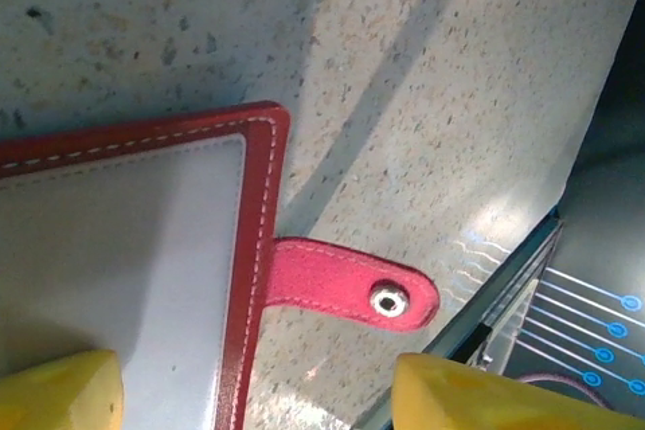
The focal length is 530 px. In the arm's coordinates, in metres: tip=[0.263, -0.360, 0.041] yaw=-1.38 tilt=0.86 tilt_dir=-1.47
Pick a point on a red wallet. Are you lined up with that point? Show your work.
Red wallet: at (155, 255)
Going straight down, the gripper lands at: (178, 324)
Offset right in the picture ≈ -0.003 m
Offset up in the picture ≈ 0.019 m
Picture right, in the arm's axes = (cos(yaw), sin(yaw)) = (cos(-1.38), sin(-1.38)) = (0.190, -0.982)
Picture up, in the arm's axes = (-sin(yaw), cos(yaw)) = (0.982, 0.190)
Move = offset right × picture right + offset up × picture up = -0.003 × (0.190, -0.982) + 0.019 × (0.982, 0.190) = (0.018, 0.007) m
New position = tip + move = (0.263, -0.360) + (0.018, 0.007) = (0.281, -0.353) m
Distance to move = √(0.018² + 0.007²) = 0.019 m
Lined up (within 0.02 m)? 0.019 < 0.02, so yes
